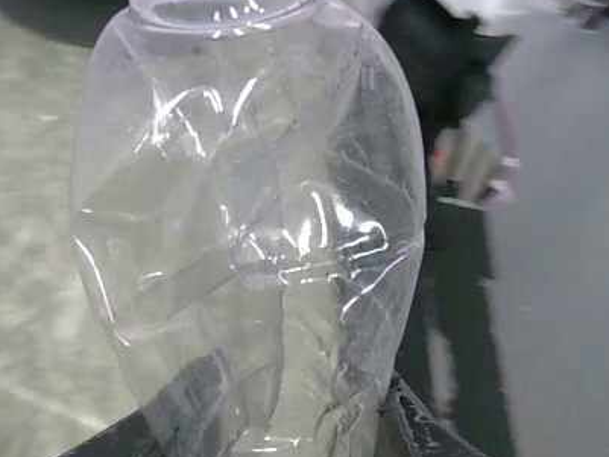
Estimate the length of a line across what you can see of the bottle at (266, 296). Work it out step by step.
Actual size ≈ 5.2 cm
Endpoints: (88, 296), (412, 296)
Size in the image = 412 − 88 = 324 px
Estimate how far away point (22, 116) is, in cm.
45.8
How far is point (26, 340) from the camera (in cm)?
38.4
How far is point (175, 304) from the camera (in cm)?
9.3
